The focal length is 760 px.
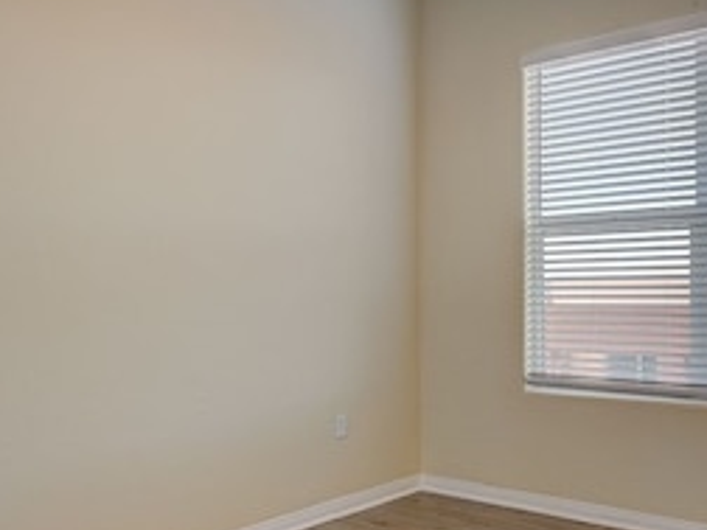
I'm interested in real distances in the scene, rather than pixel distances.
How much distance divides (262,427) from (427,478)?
1198mm

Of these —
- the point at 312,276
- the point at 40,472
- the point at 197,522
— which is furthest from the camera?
the point at 312,276

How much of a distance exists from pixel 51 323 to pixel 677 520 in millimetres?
2630

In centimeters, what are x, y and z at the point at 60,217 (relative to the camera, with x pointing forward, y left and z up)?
(263, 99, 16)

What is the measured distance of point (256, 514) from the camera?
324cm

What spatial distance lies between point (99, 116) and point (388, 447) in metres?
2.17

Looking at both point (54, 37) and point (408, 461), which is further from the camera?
point (408, 461)

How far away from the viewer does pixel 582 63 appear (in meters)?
3.56

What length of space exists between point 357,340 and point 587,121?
153cm

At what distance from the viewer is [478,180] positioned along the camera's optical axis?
12.8 feet

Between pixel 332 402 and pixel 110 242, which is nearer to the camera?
pixel 110 242

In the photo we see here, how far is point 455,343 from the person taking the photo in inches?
156

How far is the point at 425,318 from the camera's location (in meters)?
4.10

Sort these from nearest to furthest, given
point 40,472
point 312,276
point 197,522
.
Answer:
1. point 40,472
2. point 197,522
3. point 312,276

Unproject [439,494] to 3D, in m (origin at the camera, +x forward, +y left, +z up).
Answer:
(3.94, -0.46, -1.23)

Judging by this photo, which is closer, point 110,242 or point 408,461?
point 110,242

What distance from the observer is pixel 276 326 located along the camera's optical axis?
11.1ft

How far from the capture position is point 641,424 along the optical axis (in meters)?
3.27

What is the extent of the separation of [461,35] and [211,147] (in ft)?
5.27

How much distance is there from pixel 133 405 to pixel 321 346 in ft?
3.33

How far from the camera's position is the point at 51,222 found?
261 cm

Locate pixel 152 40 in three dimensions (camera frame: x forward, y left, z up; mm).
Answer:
(2928, 747, 839)

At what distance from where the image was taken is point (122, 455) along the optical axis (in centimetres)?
277
